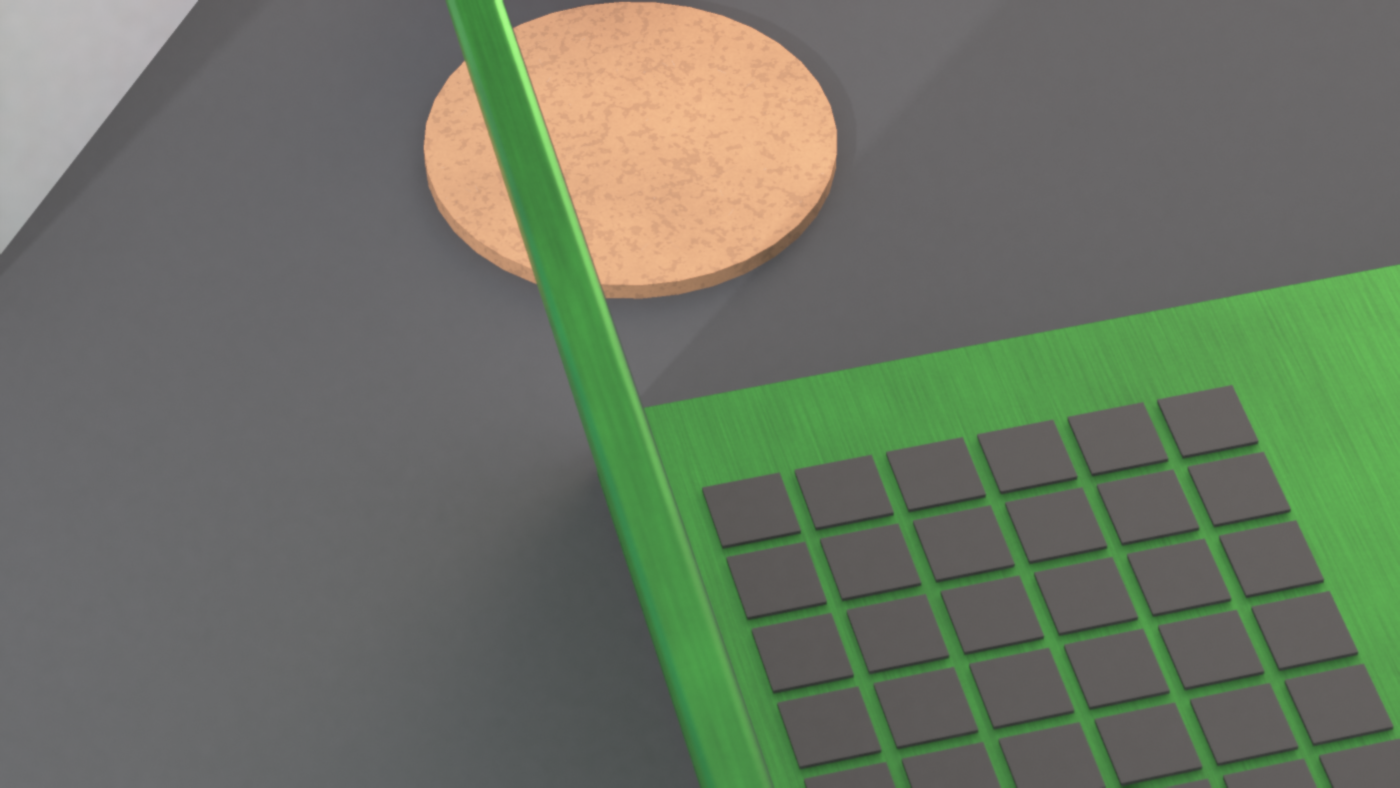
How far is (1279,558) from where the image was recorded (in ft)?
2.82

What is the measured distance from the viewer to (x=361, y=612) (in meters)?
0.87

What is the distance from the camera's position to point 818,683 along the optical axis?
840mm

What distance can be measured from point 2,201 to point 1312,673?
0.967 feet

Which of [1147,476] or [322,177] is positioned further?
[322,177]

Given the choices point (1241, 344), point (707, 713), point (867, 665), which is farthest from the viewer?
point (1241, 344)

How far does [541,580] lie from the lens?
0.88m

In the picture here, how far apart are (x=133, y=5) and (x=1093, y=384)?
230 mm

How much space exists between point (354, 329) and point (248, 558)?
0.07 meters

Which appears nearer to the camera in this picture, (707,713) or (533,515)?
(707,713)

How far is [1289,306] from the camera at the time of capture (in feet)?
2.98

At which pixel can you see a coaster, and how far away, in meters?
(649, 146), 0.955 meters

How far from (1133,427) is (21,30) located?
244 mm

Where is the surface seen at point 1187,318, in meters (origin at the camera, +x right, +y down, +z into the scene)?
(0.100, -0.016, 0.907)

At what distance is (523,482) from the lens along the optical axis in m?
0.89

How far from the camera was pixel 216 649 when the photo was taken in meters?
0.86

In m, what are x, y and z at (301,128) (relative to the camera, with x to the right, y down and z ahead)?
(-0.087, -0.058, 0.965)

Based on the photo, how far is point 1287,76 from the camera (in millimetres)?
976
